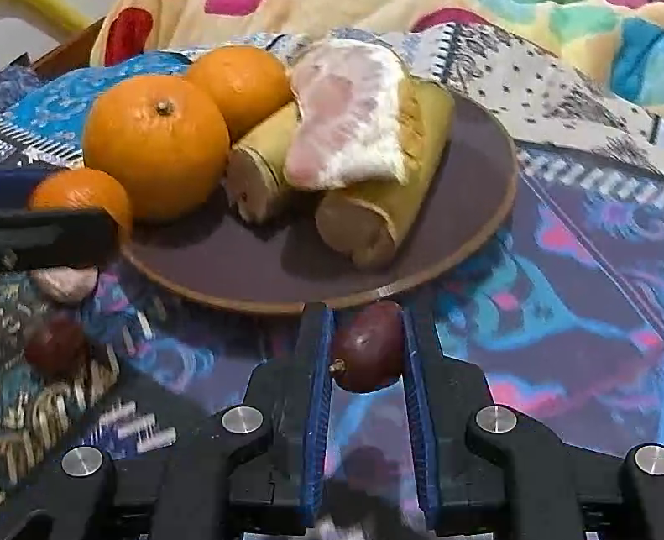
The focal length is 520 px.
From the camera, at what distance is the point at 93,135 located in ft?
0.656

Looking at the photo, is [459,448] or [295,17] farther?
[295,17]

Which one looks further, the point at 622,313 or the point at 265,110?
the point at 265,110

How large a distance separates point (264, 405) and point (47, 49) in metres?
1.537

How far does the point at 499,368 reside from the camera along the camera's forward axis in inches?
6.96

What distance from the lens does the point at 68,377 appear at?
185 millimetres

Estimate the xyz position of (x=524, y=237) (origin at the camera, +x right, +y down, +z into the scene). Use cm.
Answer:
(8.5, -1.3, 22.0)

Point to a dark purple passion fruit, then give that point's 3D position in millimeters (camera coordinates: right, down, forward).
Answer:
(369, 347), at (8, 17, 116)

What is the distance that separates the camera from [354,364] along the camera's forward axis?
0.381 feet

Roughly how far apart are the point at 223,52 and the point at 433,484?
246mm

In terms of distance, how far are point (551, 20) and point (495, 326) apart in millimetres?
432

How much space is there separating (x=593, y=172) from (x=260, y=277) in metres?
0.173

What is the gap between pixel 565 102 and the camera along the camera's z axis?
345 millimetres

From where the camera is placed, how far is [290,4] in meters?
0.535

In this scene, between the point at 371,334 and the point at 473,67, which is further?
the point at 473,67

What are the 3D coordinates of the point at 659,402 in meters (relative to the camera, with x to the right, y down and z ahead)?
(0.115, 0.052, 0.155)

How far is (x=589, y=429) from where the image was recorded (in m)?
0.154

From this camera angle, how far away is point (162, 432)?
0.167 meters
